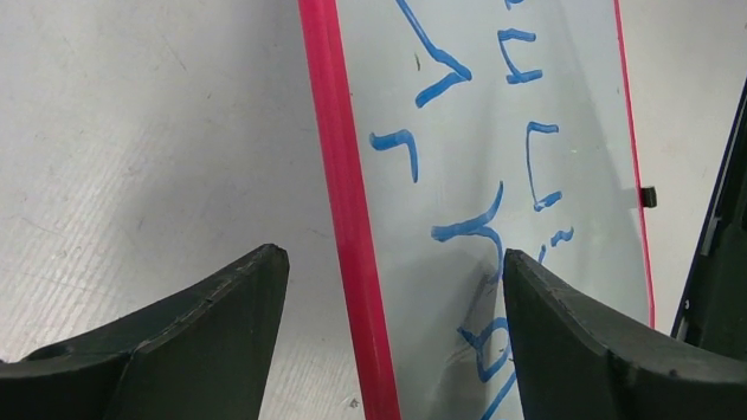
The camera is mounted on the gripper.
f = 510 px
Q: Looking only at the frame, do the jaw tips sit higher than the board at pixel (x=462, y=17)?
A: No.
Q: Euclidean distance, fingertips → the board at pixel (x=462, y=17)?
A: 0.073 m.
